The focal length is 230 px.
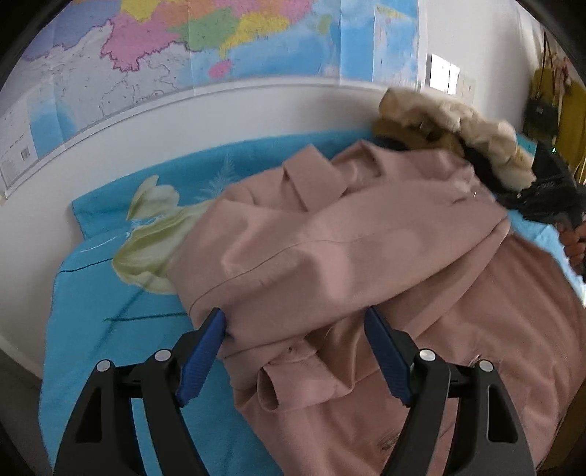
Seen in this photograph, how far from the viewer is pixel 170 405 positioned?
43mm

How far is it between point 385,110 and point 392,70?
0.103m

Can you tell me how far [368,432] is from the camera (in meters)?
0.097

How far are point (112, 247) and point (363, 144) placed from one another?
41.4 cm

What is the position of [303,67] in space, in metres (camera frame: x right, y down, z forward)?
(0.016, -0.299, 0.276)

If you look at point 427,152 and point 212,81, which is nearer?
point 212,81

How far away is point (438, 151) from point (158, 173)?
1.566ft

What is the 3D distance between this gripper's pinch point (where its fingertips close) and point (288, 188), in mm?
155

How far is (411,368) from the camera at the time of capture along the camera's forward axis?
6.2 centimetres

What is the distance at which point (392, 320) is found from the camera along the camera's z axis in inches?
5.37

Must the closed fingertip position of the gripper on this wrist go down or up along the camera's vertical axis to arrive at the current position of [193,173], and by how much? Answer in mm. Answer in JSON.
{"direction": "up", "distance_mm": 158}

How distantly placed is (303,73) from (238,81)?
4.20 inches

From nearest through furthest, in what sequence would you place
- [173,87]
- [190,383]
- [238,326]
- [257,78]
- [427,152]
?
[190,383], [238,326], [173,87], [257,78], [427,152]

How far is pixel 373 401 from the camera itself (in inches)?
4.39

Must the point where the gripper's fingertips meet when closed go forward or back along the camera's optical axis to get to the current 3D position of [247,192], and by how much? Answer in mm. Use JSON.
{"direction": "forward", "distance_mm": 89}

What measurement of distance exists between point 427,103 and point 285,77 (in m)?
0.246

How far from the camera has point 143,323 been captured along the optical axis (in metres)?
0.154

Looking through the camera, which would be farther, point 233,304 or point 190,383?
point 233,304

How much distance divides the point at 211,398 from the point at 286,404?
6.9cm

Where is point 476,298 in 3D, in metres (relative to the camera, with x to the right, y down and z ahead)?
(0.168, 0.045, 0.150)

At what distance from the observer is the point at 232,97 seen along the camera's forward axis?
27.7 centimetres

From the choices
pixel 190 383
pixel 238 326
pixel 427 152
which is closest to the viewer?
pixel 190 383

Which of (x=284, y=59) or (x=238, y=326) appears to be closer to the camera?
(x=238, y=326)

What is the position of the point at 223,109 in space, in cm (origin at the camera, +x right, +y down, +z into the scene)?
(-10.9, -21.8, 28.4)

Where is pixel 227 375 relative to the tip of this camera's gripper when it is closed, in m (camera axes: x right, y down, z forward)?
(-0.045, 0.051, 0.000)

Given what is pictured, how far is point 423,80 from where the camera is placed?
0.338 metres

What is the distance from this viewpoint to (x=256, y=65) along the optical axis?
0.253 metres
